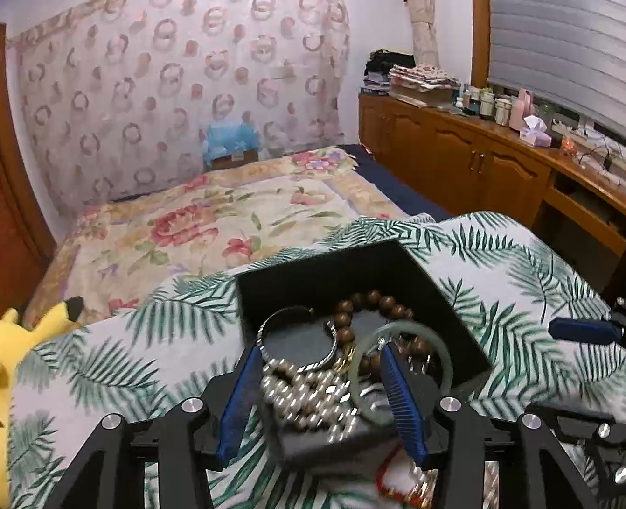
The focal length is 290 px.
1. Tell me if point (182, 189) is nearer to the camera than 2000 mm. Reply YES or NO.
YES
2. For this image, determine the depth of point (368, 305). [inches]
9.2 in
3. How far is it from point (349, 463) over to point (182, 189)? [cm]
127.1 cm
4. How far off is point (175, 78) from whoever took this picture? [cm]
142.9 cm
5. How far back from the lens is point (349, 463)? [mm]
142 mm
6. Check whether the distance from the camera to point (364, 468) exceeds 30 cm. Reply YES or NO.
NO
